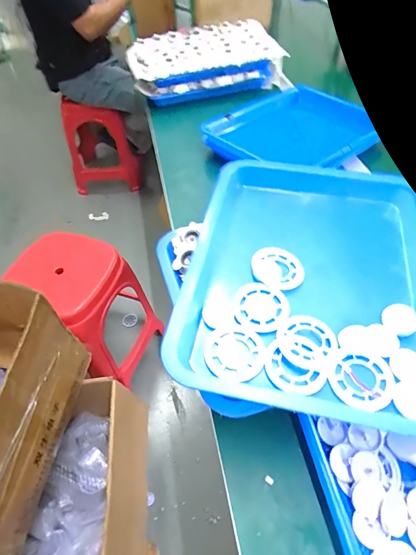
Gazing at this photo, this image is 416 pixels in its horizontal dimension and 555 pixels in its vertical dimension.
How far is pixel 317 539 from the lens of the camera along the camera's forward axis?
312mm

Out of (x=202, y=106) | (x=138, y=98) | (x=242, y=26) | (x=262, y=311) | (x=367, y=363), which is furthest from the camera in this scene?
(x=138, y=98)

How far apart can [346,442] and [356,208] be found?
29.8 cm

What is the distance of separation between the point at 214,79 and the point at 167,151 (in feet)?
0.709

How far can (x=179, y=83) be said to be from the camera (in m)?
0.864

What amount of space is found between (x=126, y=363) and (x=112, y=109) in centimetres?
107.5

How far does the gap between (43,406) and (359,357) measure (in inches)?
22.57

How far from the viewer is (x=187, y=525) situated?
0.936m

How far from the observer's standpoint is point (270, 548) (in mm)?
313

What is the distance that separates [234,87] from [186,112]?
0.455 ft

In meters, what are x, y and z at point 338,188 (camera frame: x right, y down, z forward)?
(0.183, -0.125, 0.486)

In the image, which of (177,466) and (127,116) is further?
(127,116)

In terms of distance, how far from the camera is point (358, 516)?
31.5 centimetres

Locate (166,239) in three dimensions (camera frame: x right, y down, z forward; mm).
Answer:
(-55, -50, 463)

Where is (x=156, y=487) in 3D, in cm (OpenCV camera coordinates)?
(-15.0, 60.5, 99.9)

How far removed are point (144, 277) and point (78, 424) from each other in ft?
3.085

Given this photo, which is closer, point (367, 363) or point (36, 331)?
point (367, 363)

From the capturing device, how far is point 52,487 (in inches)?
31.88

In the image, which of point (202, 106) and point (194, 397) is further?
point (194, 397)

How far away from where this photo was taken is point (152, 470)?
1035 millimetres

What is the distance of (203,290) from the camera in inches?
14.80

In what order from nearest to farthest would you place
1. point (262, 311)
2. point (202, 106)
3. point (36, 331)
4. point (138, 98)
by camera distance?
point (262, 311) → point (36, 331) → point (202, 106) → point (138, 98)

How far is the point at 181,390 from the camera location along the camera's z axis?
1145 millimetres
